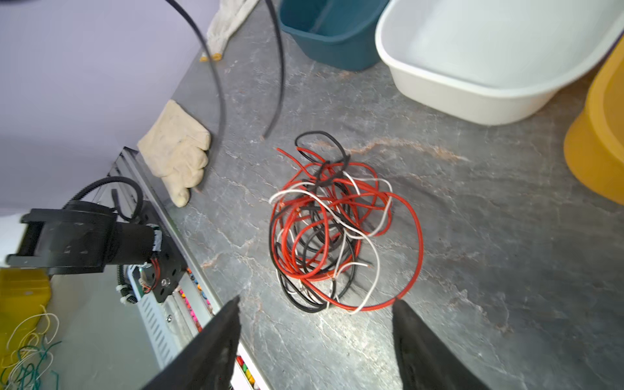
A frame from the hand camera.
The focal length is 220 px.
Going 30 centimeters along the direction the fingers point: short of the white tub at 479,58 still? Return a boolean. False
I'm trying to aim at the white tub at 479,58 — tell me the sideways and up/down shift. [cm] Roughly is fine. Reply in plain English. 17 centimeters right and 10 centimeters up to line up with the white tub at 479,58.
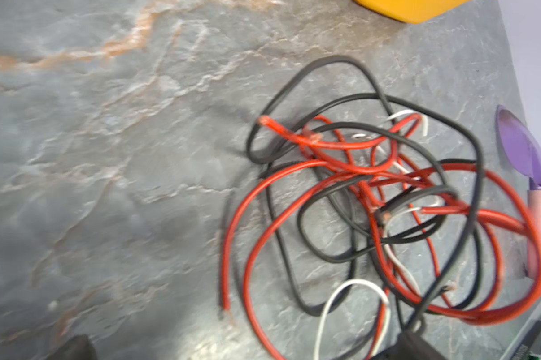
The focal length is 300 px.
Going 40 centimeters along the direction the fingers point: short of the pink handle at 538,201 still? Return a boolean. False
